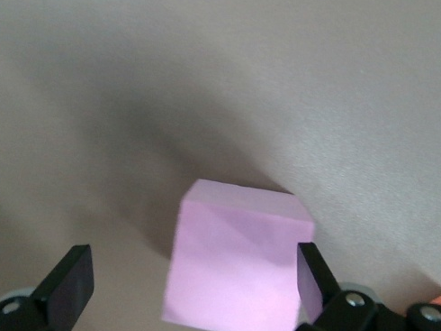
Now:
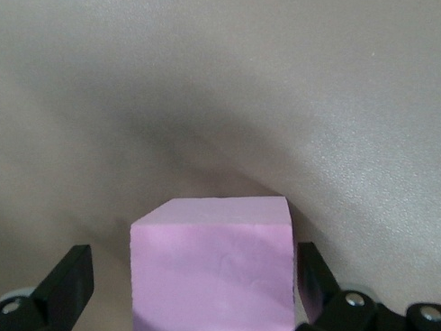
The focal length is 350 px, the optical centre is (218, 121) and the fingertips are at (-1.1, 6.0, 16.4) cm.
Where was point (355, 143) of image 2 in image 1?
[339, 145]
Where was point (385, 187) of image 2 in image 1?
[360, 183]
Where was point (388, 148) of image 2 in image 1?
[365, 151]
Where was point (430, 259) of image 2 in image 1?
[389, 243]
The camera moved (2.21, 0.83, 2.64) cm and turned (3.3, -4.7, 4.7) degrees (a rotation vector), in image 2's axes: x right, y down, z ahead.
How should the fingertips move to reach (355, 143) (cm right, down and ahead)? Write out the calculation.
In image 1: (339, 145)
Lens distortion: small
Without the rotation = (339, 145) rotated by (-3.3, 4.7, -4.7) degrees = (375, 155)
Parallax in x = 375 - 355 = 20 px
Pixels from centre = 375 - 218 = 157 px
Depth = (focal length · move right - pixels from centre · move ahead) / parallax = (350 · 2.21 - 157 · 2.64) / 20 = (773.5 - 414.48) / 20 = 359.02 / 20 = 18.0 cm
Right of the camera = (x - centre x) · depth / focal length = (355 - 218) · 18.0 / 350 = 7.0 cm
Down from the camera = (y - centre y) · depth / focal length = (143 - 121) · 18.0 / 350 = 1.1 cm
Offset = (right, down, depth) - fingertips = (7.0, 1.1, 18.0) - (-1.1, 6.0, 16.4) = (8.1, -4.9, 1.6) cm
Between the fingers? no
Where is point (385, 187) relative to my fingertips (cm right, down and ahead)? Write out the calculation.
In image 1: (360, 183)
Lens distortion: small
Without the rotation = (360, 183) rotated by (-3.3, 4.7, -4.7) degrees = (402, 193)
Parallax in x = 402 - 385 = 17 px
Pixels from centre = 402 - 218 = 184 px
Depth = (focal length · move right - pixels from centre · move ahead) / parallax = (350 · 2.21 - 184 · 2.64) / 17 = (773.5 - 485.76) / 17 = 287.74 / 17 = 16.9 cm
Right of the camera = (x - centre x) · depth / focal length = (385 - 218) · 16.9 / 350 = 8.1 cm
Down from the camera = (y - centre y) · depth / focal length = (187 - 121) · 16.9 / 350 = 3.2 cm
Offset = (right, down, depth) - fingertips = (8.1, 3.2, 16.9) - (-1.1, 6.0, 16.4) = (9.2, -2.8, 0.5) cm
Between the fingers? no
